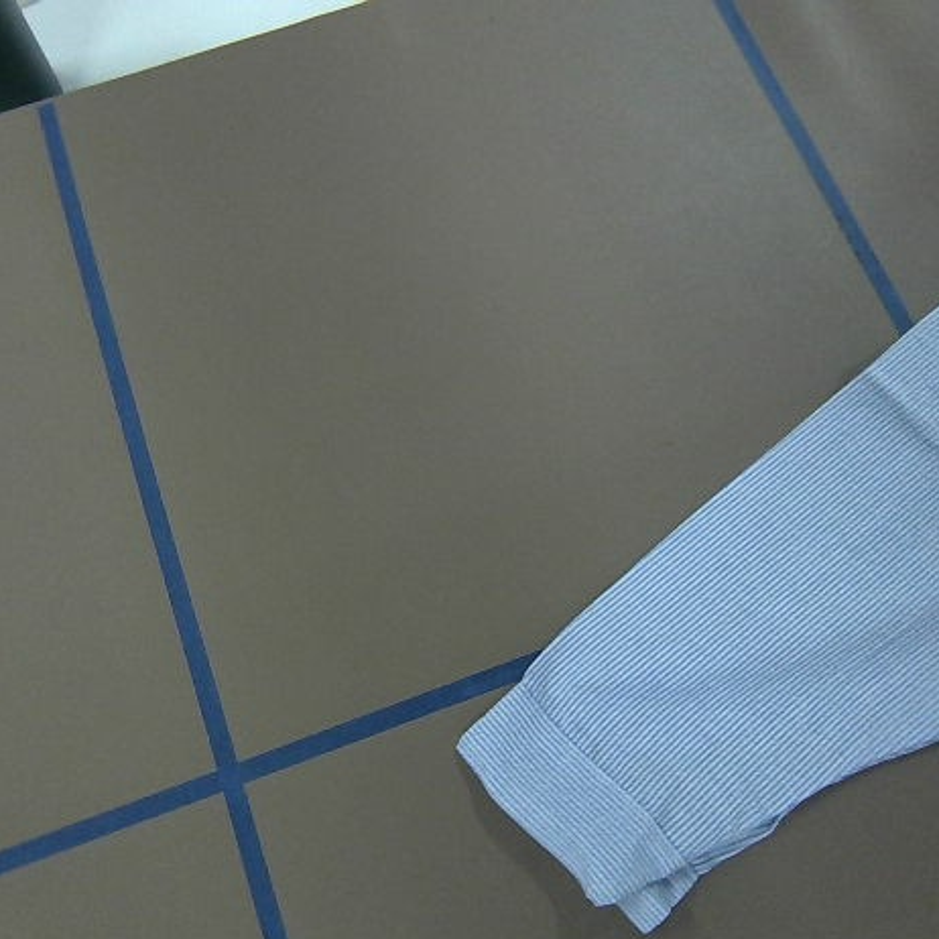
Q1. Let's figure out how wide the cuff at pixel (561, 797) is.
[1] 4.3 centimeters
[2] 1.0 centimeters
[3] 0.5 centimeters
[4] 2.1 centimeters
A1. [1] 4.3 centimeters

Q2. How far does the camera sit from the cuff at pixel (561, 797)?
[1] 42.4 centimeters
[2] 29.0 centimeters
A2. [1] 42.4 centimeters

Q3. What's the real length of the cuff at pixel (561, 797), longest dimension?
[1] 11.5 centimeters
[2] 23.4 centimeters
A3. [1] 11.5 centimeters

